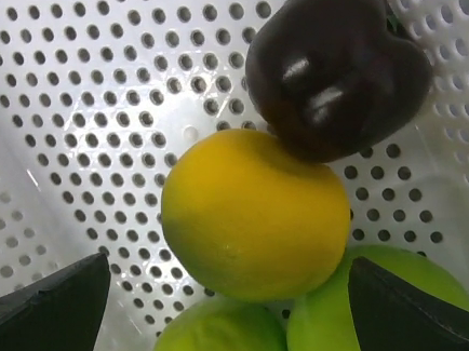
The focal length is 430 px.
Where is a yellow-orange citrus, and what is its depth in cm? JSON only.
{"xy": [255, 213], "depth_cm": 14.4}
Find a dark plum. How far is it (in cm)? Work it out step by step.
Location: (334, 59)
Opposite edges: (285, 3), (382, 140)
Size in pixels = √((382 - 285)² + (140 - 3)²) = 168 px
Actual size ≈ 5.8 cm
Depth = focal length · actual size / size in pixels = 430 · 5.8 / 168 = 14.8 cm
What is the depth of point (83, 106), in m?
0.21
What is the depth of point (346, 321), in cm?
15.9
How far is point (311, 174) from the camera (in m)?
0.15
